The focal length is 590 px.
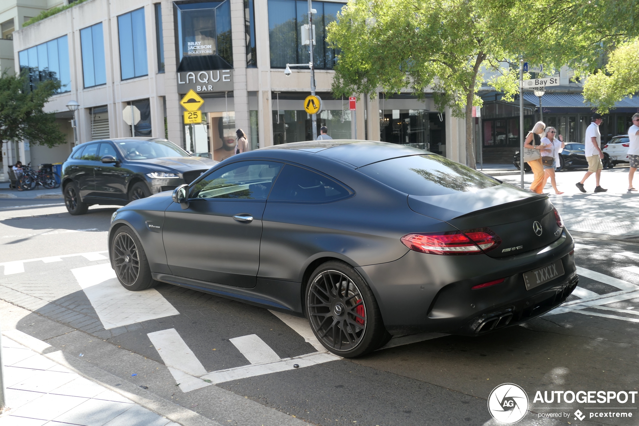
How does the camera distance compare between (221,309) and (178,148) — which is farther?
(178,148)

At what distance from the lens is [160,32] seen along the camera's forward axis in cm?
2834

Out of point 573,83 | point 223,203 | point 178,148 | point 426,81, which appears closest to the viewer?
point 223,203

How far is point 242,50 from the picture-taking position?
27.1 m

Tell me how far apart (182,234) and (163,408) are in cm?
228

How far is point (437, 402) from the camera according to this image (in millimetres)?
3430

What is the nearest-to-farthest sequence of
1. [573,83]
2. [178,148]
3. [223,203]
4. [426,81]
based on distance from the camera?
[223,203] < [178,148] < [426,81] < [573,83]

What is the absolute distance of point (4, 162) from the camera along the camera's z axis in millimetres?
42875

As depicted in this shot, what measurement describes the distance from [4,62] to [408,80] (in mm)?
33179

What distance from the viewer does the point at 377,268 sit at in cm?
386

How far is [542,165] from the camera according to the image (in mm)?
13148

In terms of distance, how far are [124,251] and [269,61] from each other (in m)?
22.6

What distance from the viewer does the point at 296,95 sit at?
94.1 ft

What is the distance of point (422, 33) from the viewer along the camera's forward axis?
21.8 metres

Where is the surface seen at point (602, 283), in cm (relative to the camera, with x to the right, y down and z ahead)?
(288, 71, 599)

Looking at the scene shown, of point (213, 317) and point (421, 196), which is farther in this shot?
point (213, 317)

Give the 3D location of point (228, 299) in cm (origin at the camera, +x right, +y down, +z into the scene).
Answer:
(-92, 88, 595)

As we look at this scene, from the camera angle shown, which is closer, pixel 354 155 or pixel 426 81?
pixel 354 155

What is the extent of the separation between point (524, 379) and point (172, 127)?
2650cm

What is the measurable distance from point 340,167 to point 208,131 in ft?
80.6

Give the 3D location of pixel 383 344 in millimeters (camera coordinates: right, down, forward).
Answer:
(444, 917, 4102)

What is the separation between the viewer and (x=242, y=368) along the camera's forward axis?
4.12 m

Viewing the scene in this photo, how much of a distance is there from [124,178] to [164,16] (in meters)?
18.2
